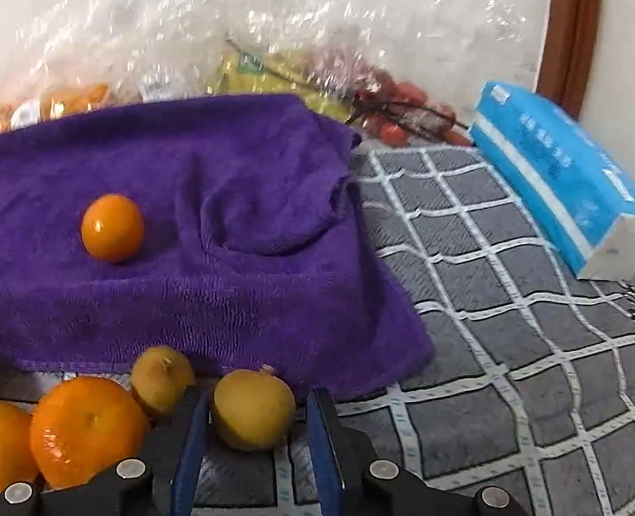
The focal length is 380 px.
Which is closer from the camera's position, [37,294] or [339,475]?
[339,475]

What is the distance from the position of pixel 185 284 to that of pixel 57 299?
1.93 inches

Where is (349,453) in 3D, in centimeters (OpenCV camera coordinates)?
(0.9, 4.4, 7.8)

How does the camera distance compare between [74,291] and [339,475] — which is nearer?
[339,475]

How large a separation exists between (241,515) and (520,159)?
260 mm

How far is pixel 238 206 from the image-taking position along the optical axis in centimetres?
19.5

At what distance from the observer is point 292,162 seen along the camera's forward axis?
0.212m

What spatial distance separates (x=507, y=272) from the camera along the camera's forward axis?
0.184 meters

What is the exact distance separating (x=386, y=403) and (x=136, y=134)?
0.863 ft

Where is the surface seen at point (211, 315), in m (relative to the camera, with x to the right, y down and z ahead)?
(-0.035, 0.019, 0.121)

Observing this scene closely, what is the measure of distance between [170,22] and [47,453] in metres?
0.366

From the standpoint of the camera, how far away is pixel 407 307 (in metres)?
0.152

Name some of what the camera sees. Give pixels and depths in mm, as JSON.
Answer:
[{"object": "blue tissue pack", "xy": [562, 180], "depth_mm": 194}]

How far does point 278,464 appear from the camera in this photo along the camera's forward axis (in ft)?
0.349

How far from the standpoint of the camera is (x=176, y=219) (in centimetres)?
19.3

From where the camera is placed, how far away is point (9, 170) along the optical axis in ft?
0.788

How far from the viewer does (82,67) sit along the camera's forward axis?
0.300 meters

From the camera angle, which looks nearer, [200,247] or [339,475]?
[339,475]
